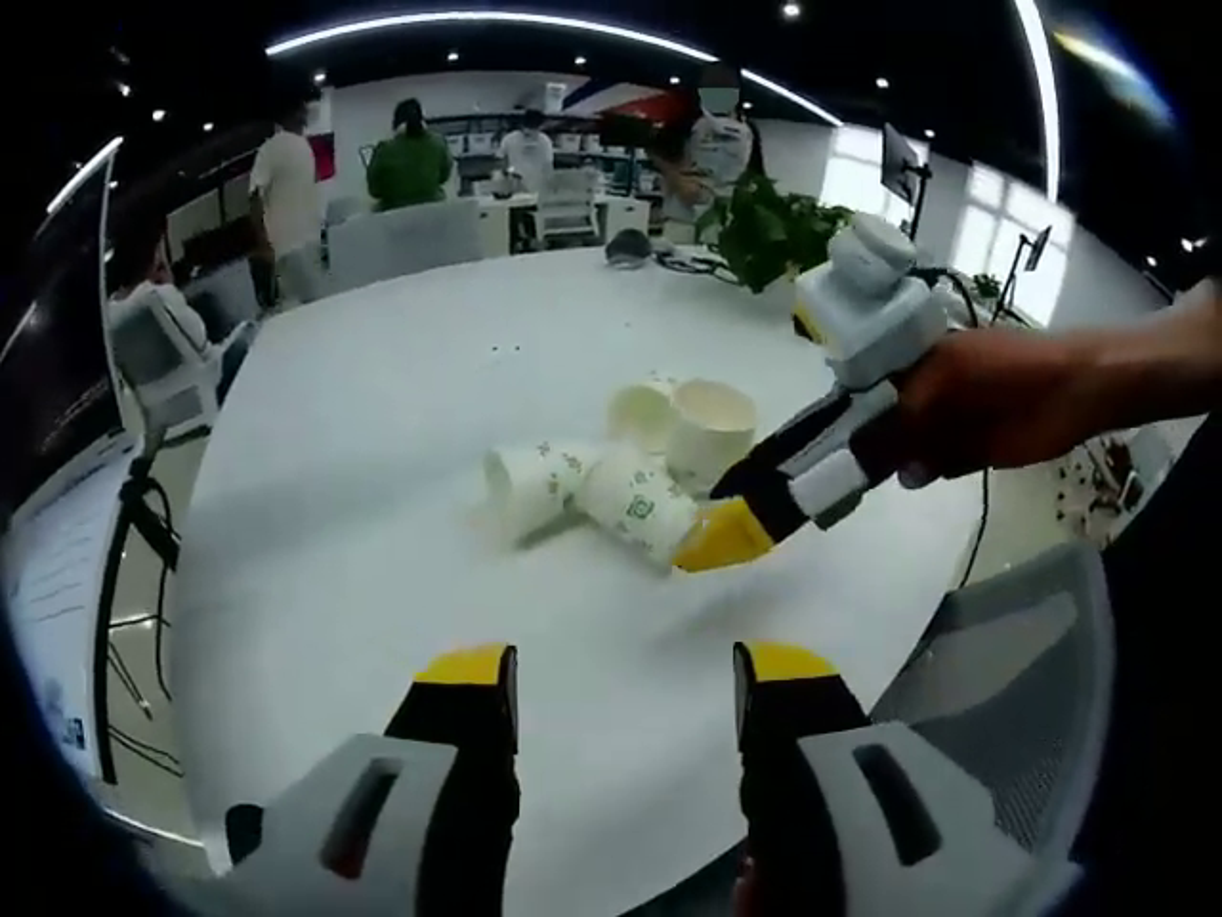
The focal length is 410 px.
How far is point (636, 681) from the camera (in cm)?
24.2
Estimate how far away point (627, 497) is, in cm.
29.4
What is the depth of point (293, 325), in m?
0.655
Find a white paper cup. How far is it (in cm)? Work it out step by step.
Location: (631, 495)
Edges: (617, 537), (663, 469)
Apparent span = √((663 − 617)² + (537 − 469)²) = 82 px
Physical span ≈ 6.2 cm
Distance = focal length × physical span / apparent span = 410 × 6.2 / 82 = 31.0 cm
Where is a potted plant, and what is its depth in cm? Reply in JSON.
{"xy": [770, 234], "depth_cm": 64.7}
